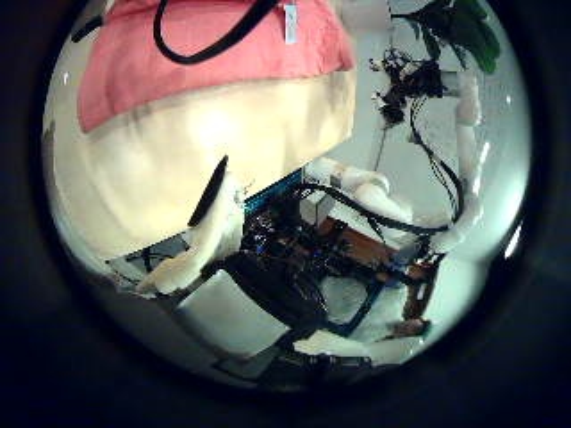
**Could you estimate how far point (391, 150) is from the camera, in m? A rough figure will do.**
0.98

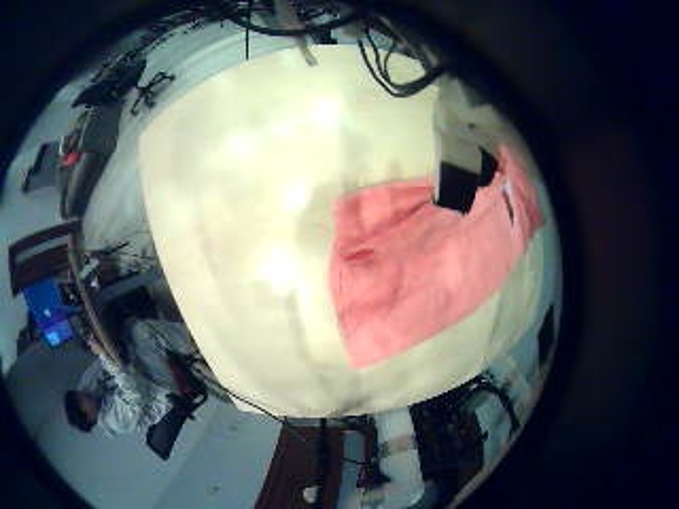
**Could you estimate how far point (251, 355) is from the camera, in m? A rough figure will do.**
0.29

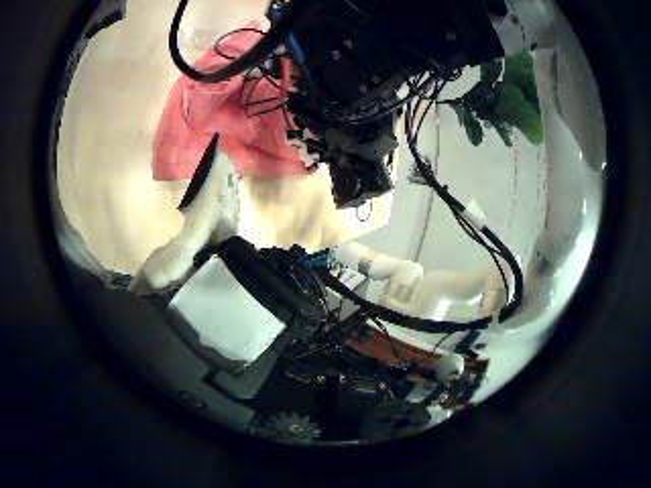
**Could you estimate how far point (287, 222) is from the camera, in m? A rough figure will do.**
0.34

